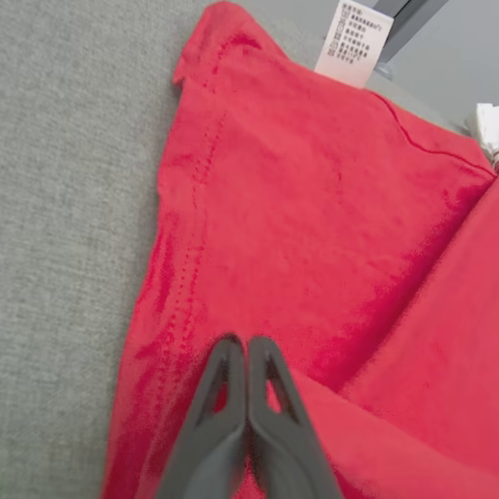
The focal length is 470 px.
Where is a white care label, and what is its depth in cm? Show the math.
Location: (360, 26)
Edge pixels: (328, 34), (379, 54)
Size in the image = √((379 - 328)² + (54 - 34)²) = 55 px
Actual size ≈ 2.5 cm
Depth = focal length · actual size / size in the image = 470 · 2.5 / 55 = 21.4 cm
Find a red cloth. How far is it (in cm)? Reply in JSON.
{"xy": [463, 316], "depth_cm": 21.0}
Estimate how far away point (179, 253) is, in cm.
14.1
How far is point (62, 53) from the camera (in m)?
0.158
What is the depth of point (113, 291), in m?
0.131
